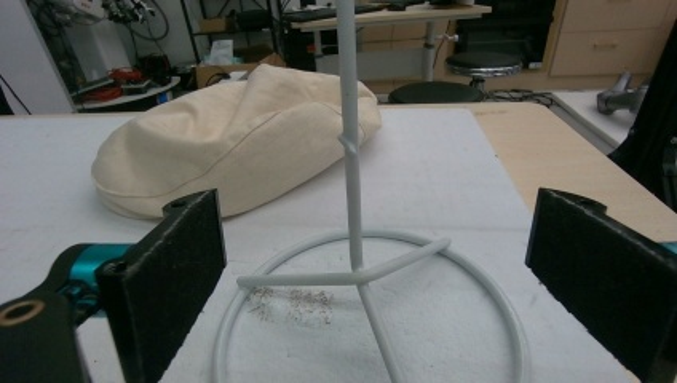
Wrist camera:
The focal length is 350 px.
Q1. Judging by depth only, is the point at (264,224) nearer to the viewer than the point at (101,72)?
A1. yes

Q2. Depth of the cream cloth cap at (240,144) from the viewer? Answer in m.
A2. 0.233

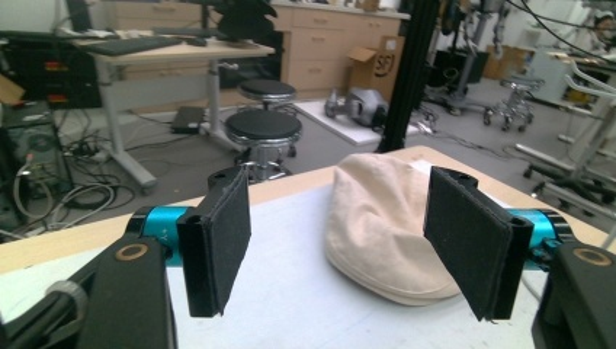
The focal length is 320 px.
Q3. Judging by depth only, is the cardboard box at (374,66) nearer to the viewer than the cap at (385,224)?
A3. no

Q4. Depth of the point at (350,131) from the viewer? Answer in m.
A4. 2.397

